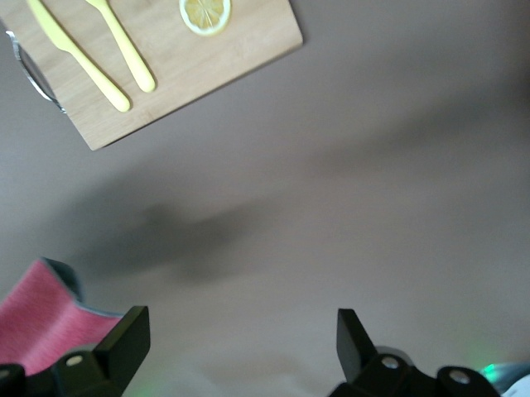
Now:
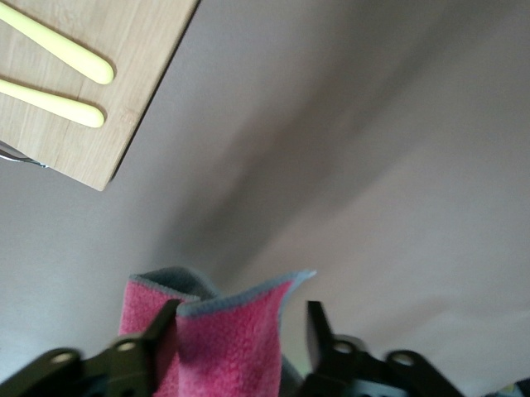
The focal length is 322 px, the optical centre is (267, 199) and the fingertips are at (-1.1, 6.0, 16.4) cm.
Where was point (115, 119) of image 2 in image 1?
[135, 113]
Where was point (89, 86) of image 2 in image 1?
[133, 86]
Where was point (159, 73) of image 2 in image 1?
[181, 104]
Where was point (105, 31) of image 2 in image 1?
[164, 65]
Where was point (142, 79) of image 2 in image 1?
[168, 102]
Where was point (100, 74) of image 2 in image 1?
[144, 84]
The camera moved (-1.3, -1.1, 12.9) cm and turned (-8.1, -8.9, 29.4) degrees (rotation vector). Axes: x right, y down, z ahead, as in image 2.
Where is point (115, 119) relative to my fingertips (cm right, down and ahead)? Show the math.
In image 1: (135, 113)
Lens distortion: small
Without the rotation = (135, 113) rotated by (8.1, 8.9, -29.4) degrees = (150, 134)
Shift in x = 150 - 115 = 35 px
Pixels from centre = 150 - 267 = -117 px
Depth = (focal length × move right - pixels from centre × move ahead) / shift = (322 × (-1.3) - (-117) × 12.9) / 35 = (-418.6 - (-1509.3)) / 35 = 1090.7 / 35 = 31.2 cm
Right of the camera ≈ -14.8 cm
Down from the camera ≈ -7.9 cm
Offset = (right, down, depth) - fingertips = (-14.8, -7.9, 31.2) - (-1.1, 6.0, 16.4) = (-13.7, -13.9, 14.8) cm
Between the fingers? no
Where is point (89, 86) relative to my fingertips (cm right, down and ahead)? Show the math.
In image 1: (133, 86)
Lens distortion: small
Without the rotation = (133, 86) rotated by (8.1, 8.9, -29.4) degrees = (134, 112)
Shift in x = 134 - 89 = 45 px
Pixels from centre = 134 - 267 = -133 px
Depth = (focal length × move right - pixels from centre × move ahead) / shift = (322 × (-1.3) - (-133) × 12.9) / 45 = (-418.6 - (-1715.7)) / 45 = 1297.1 / 45 = 28.8 cm
Right of the camera ≈ -16.0 cm
Down from the camera ≈ -10.3 cm
Offset = (right, down, depth) - fingertips = (-16.0, -10.3, 28.8) - (-1.1, 6.0, 16.4) = (-14.9, -16.3, 12.4) cm
Between the fingers? no
